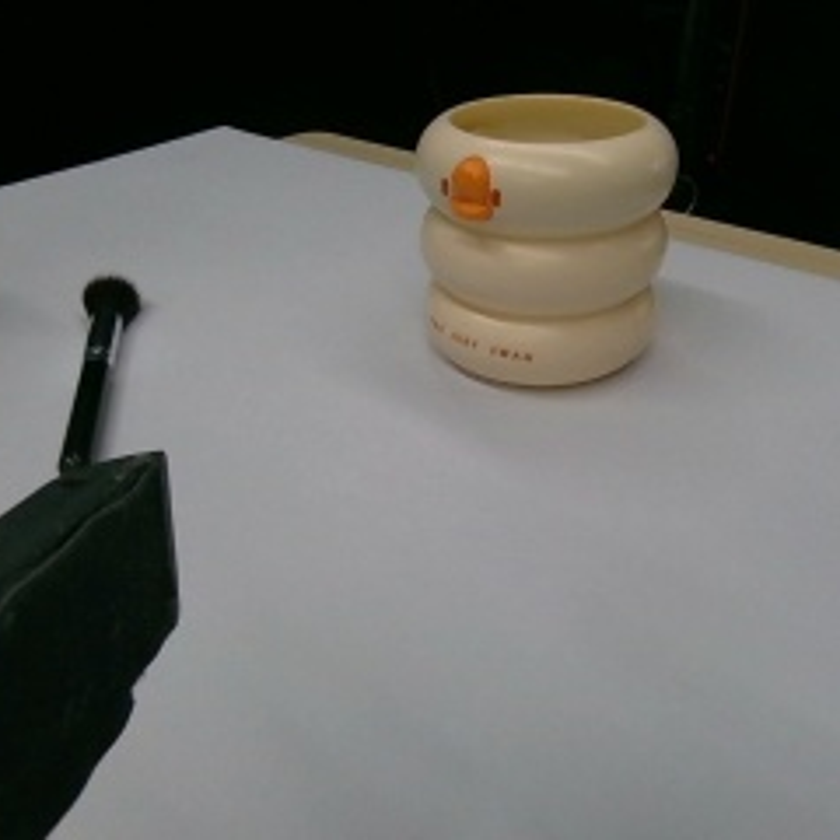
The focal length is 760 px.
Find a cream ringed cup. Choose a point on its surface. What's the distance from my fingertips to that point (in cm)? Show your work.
Where the fingertips would meet: at (524, 464), depth: about 11.2 cm
Cream ringed cup: at (544, 225), depth: about 27.3 cm
Ahead = object depth - fingertip depth = 27.3 - 11.2 = 16.1 cm
Right of the fingertips: about 2.0 cm
Down from the fingertips: about -7.6 cm
Distance = sqrt(ahead^2 + right^2 + down^2) = sqrt(16.1^2 + 2.0^2 + (-7.6)^2) = 17.9 cm
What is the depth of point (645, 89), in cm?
149.8
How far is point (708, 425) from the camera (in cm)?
29.4
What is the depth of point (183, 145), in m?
0.636
